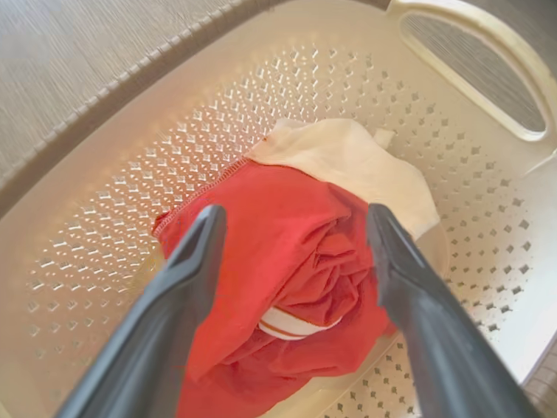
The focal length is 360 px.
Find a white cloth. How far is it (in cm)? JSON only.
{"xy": [327, 148], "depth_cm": 25.9}
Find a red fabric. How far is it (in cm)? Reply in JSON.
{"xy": [297, 264], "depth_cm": 20.4}
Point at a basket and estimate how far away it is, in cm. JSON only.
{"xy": [304, 54], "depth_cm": 23.2}
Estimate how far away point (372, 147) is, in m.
0.262
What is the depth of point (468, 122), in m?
0.203
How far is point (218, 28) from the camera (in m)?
0.189
